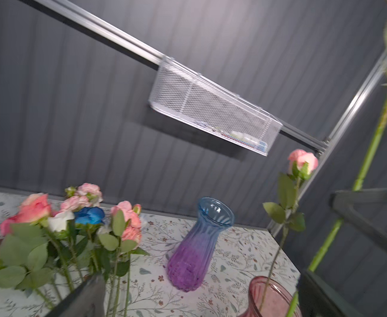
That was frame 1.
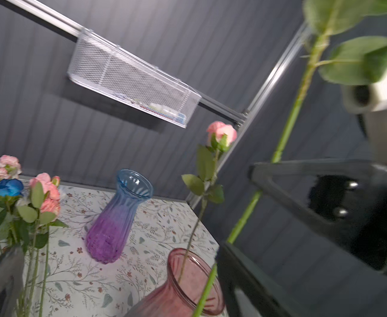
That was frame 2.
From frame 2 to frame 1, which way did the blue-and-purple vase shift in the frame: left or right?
right

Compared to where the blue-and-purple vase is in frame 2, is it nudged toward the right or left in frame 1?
right

